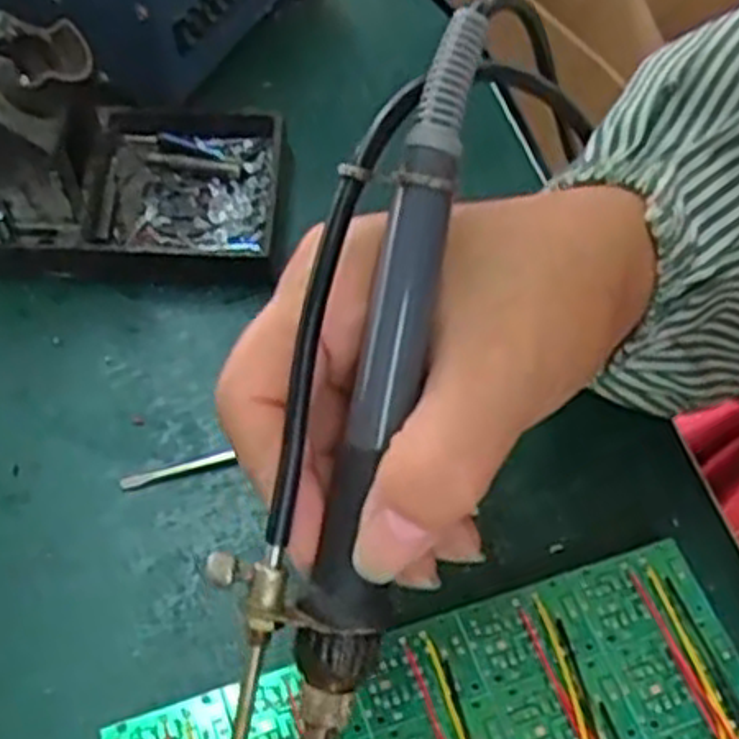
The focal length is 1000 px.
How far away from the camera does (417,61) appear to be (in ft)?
1.46

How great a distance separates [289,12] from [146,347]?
0.19 metres

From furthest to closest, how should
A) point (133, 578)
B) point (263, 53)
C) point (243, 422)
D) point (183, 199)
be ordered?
point (263, 53), point (183, 199), point (133, 578), point (243, 422)

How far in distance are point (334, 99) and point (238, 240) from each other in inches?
3.55

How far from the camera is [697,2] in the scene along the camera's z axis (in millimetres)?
1084

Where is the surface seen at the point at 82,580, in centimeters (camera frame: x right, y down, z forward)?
(-8.9, 6.6, 30.6)

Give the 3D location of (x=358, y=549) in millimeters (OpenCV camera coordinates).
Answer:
(-2, 38, 209)

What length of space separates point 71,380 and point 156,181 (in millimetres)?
92

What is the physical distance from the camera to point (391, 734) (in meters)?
0.27

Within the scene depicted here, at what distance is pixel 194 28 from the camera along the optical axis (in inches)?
15.79

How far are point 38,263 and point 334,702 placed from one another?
21.7cm

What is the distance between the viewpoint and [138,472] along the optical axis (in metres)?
0.33

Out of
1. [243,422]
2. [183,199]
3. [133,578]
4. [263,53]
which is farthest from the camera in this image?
[263,53]

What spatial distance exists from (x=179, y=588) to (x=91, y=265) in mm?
129

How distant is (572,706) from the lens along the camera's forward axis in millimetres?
272

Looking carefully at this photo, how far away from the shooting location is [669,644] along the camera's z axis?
0.924 ft

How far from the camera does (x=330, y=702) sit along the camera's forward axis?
21.7 cm

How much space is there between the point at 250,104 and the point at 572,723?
0.894 ft

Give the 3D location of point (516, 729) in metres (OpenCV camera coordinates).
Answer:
(0.040, 0.098, 0.268)

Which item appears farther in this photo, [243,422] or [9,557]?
[9,557]

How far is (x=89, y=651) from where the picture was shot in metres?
0.29

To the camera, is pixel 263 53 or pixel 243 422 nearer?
pixel 243 422

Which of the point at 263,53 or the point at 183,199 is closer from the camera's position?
the point at 183,199
